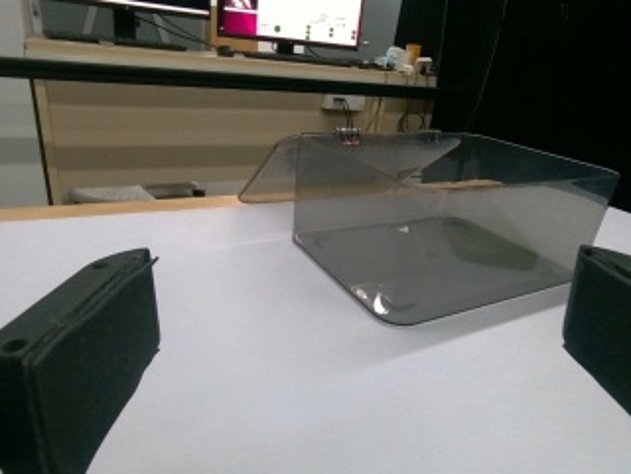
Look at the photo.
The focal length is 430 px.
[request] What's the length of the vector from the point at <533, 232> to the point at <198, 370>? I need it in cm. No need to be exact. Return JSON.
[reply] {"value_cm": 25}
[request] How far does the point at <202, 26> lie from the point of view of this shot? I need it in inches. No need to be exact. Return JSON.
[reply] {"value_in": 75}
